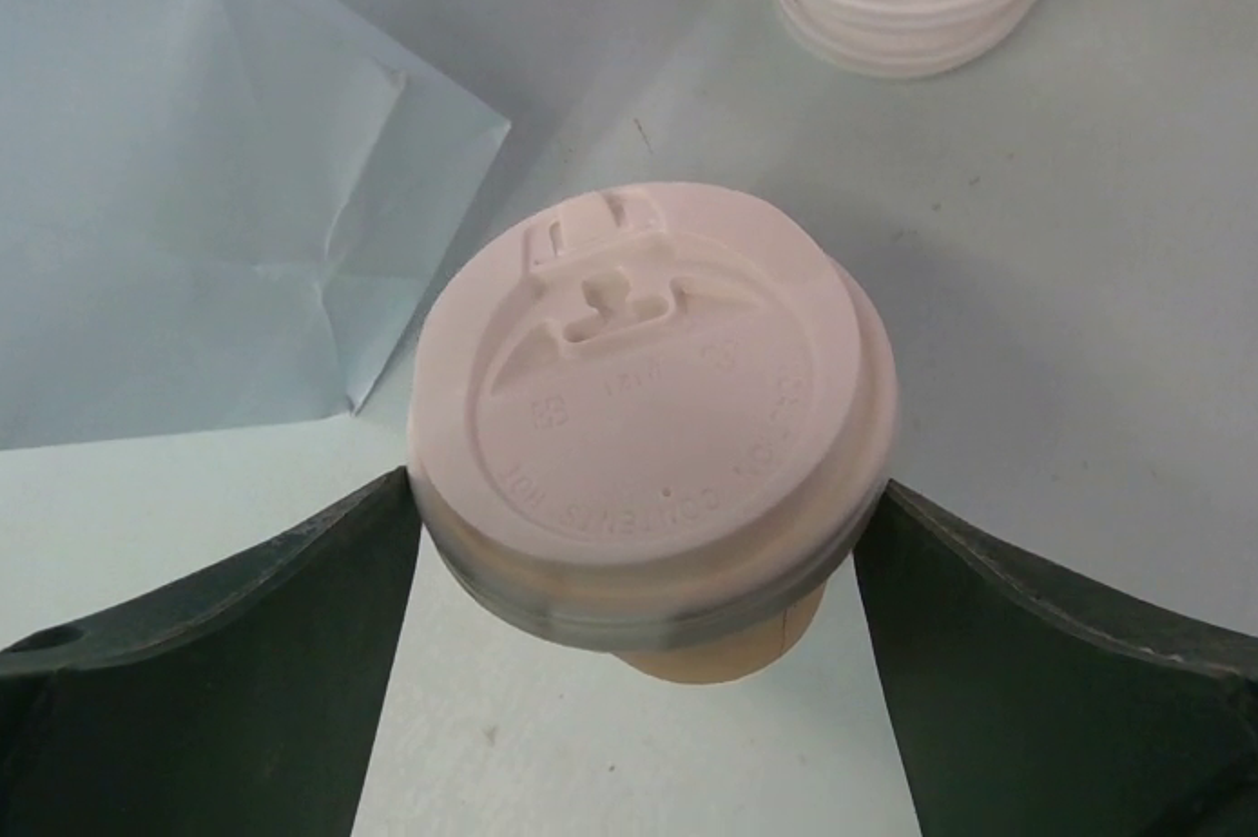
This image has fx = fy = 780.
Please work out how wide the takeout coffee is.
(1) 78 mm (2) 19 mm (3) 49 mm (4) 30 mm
1
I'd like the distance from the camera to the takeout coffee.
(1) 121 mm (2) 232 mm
1
